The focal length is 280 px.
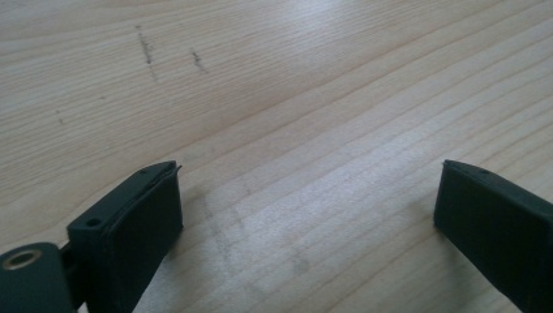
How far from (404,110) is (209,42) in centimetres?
9.8

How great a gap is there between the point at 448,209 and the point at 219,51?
0.12 m

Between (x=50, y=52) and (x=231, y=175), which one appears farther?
(x=50, y=52)

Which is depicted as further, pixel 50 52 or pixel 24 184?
pixel 50 52

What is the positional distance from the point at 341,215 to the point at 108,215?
0.07 meters

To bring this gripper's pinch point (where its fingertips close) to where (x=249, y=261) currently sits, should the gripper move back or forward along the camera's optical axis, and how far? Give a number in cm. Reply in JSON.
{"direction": "back", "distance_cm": 1.9}

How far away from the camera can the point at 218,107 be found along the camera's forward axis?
122 millimetres

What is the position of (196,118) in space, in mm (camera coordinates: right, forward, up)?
(-34, 120, 16)

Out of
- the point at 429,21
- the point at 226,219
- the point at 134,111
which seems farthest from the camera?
the point at 429,21

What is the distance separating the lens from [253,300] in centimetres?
8.9

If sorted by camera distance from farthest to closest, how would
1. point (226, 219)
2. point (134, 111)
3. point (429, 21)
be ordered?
point (429, 21) → point (134, 111) → point (226, 219)

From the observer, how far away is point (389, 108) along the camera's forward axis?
0.12 meters

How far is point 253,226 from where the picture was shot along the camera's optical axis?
0.10 m

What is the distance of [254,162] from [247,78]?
4.3 centimetres

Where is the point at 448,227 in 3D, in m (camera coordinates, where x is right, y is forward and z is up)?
(0.053, 0.088, -0.022)

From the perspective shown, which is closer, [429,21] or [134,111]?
[134,111]

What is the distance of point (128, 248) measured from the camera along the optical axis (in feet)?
0.20

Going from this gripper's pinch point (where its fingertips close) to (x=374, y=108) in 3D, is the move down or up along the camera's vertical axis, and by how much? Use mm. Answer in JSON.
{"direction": "up", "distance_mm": 28}

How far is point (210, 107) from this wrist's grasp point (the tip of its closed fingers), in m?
0.05

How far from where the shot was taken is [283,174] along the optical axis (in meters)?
0.11

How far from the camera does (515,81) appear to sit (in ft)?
0.42

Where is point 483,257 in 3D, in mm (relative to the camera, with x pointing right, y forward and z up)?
(52, 71, -26)

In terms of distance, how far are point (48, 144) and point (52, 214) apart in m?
0.03

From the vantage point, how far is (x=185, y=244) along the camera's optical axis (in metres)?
0.10

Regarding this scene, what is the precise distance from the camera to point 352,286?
0.09m

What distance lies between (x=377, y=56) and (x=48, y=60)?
15.8cm

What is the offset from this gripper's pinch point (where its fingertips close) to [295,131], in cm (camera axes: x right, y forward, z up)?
(-0.2, 0.3, 1.8)
